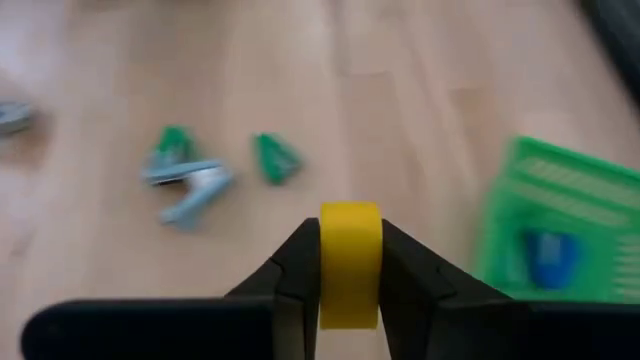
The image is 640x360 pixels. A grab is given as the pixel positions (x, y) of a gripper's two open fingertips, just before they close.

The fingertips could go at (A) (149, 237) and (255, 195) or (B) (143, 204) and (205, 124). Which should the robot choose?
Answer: B

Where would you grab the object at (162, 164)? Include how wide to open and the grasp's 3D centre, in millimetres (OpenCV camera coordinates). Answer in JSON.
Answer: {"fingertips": [[159, 231], [204, 132]], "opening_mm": 81, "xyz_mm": [-100, 0, 240]}

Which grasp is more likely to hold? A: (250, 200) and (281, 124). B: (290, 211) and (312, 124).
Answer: A

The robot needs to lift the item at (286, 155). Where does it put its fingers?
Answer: [[251, 184], [294, 141]]

